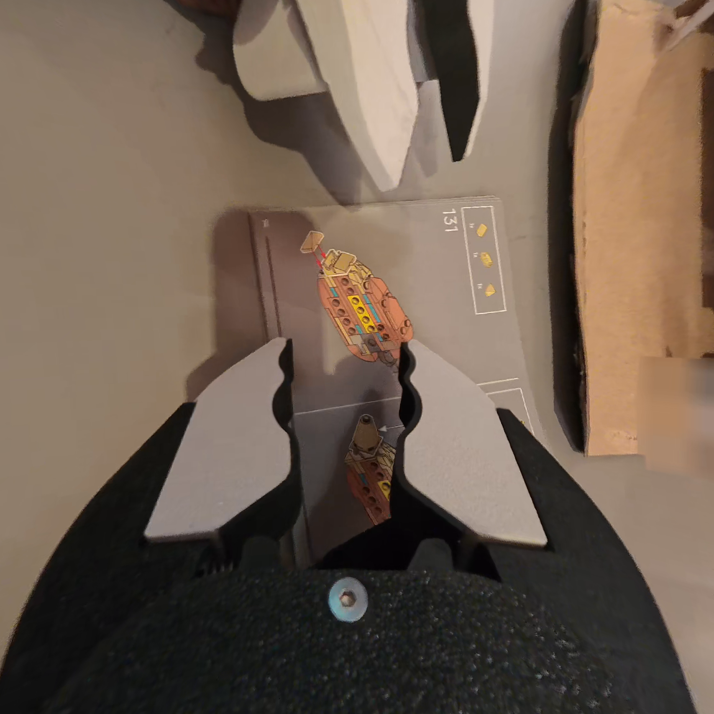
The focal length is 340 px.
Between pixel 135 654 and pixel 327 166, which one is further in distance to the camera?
pixel 327 166

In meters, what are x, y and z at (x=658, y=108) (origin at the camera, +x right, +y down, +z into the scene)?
(0.173, -0.143, 0.203)

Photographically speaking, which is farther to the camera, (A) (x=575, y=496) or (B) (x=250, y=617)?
(A) (x=575, y=496)

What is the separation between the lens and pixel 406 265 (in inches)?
6.65

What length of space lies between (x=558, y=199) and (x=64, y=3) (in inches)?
9.75

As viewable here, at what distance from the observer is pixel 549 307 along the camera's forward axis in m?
0.186

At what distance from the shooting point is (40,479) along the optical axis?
0.438 ft

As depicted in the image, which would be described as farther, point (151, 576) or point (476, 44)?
point (476, 44)

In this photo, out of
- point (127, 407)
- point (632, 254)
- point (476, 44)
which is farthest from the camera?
point (632, 254)

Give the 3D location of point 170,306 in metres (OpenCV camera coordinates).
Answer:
(-0.083, -0.022, 0.147)

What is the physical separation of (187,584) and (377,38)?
0.410 feet

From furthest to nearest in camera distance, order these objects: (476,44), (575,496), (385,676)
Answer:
1. (476,44)
2. (575,496)
3. (385,676)

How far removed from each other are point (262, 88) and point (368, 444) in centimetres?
14.4

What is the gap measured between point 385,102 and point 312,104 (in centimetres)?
9.1

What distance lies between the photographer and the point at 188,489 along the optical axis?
0.068 metres

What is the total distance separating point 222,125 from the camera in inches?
6.11

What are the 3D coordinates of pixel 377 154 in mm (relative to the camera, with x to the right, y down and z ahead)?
(6, -60, 102)

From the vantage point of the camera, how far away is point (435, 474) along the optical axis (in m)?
0.074

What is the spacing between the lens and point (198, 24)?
0.155 m

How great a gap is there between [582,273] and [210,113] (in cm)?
19.3

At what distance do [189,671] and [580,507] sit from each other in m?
0.073

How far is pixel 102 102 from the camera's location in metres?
0.145

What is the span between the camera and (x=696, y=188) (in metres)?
0.207
